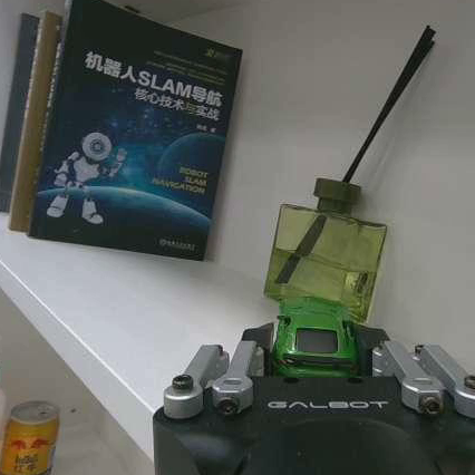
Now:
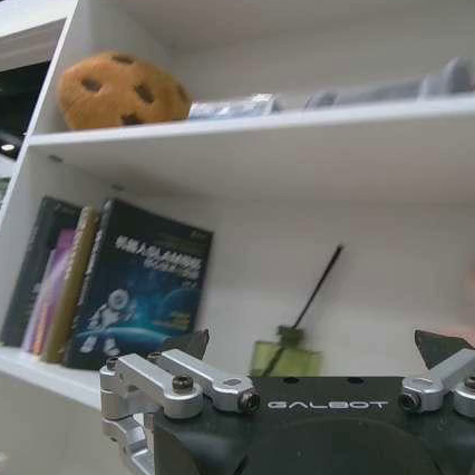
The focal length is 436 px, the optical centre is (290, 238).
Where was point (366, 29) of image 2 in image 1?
out of view
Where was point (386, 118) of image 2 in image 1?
out of view
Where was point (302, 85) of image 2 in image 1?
out of view
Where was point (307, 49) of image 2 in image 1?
out of view
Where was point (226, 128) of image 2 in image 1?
out of view
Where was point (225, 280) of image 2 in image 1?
moved
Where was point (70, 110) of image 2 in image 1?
out of view
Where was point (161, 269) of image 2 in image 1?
moved
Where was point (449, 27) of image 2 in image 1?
out of view
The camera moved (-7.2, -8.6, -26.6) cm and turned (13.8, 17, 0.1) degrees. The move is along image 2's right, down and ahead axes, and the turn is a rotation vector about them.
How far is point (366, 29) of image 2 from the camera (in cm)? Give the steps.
Same point in image 1: out of view, so can't triangulate
Depth by eye: about 9.5 cm
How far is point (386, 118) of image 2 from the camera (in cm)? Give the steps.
Same point in image 1: out of view, so can't triangulate
Depth by eye: about 5.3 cm
